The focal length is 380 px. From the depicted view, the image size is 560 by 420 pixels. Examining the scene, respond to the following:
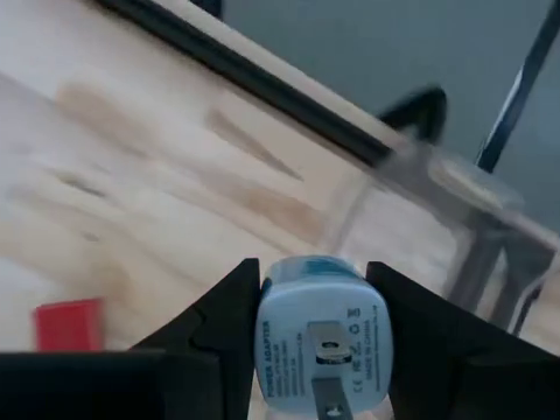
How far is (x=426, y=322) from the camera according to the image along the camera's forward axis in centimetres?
6.9

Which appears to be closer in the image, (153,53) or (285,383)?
(285,383)

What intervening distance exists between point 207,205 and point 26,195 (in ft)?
0.485

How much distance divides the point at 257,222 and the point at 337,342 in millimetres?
274

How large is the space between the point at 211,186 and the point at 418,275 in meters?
0.221

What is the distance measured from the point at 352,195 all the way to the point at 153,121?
19.6cm

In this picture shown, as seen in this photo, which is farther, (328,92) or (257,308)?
(328,92)

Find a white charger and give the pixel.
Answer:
(312,338)

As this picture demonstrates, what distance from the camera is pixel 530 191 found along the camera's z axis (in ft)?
3.475

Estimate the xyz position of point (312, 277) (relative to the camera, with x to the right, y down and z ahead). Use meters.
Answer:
(0.007, 0.015, 0.082)

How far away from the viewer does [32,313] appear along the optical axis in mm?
308

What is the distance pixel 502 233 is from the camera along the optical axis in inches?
14.74

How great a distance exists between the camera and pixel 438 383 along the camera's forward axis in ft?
0.212

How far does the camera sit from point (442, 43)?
1.039 m

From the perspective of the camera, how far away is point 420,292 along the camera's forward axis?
83 millimetres

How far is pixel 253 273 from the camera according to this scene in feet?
0.309

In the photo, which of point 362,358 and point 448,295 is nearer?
point 362,358

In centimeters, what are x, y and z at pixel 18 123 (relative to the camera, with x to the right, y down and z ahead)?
(-21.7, -7.2, 31.1)
